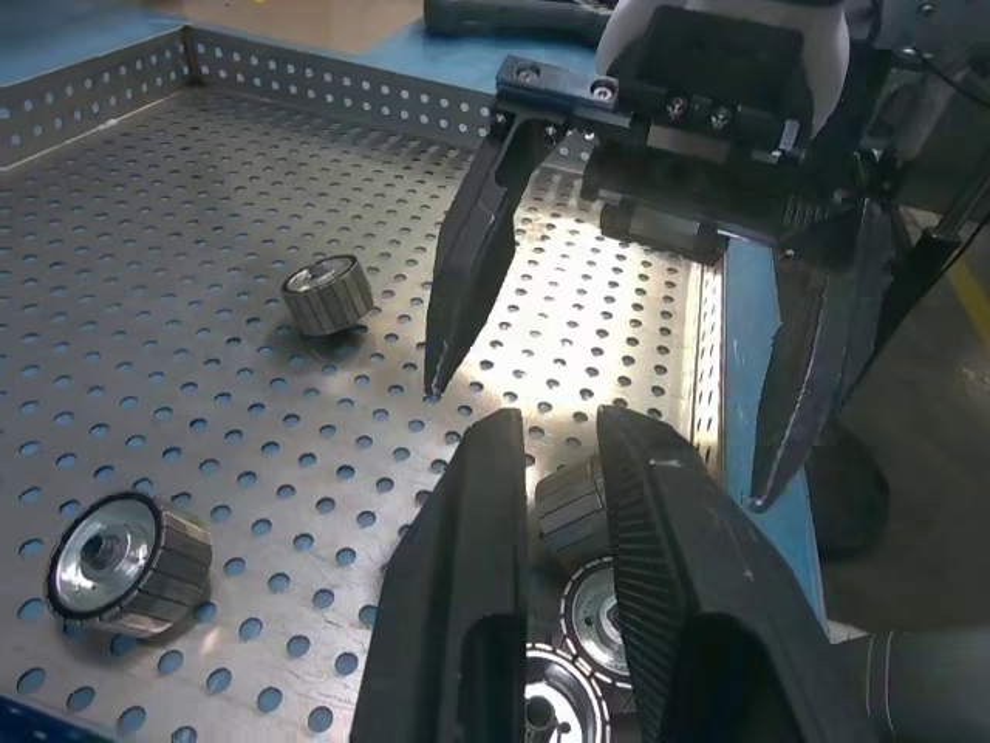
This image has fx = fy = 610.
> Rotate this image 180 degrees: would the ridged silver cylinder at (328, 294) then appear higher than the ribbed metal roller at (129, 568)?
no
> If y grows downward from the top of the photo, does the ridged silver cylinder at (328, 294) have a bigger y than the ribbed metal roller at (129, 568)?
no
> If a caption for this image read 'the ribbed metal roller at (129, 568) is on the left, the ridged silver cylinder at (328, 294) is on the right', would the caption contain an error?
no
> In a Ken Burns effect going from the ridged silver cylinder at (328, 294) to the ribbed metal roller at (129, 568), does the view drift left or right?
left
